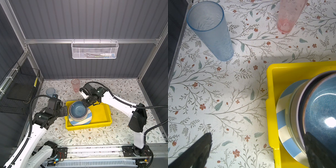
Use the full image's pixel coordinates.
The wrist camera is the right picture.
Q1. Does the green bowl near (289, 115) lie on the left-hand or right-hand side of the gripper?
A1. right

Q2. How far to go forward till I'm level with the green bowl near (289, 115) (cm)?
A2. 7.3 cm

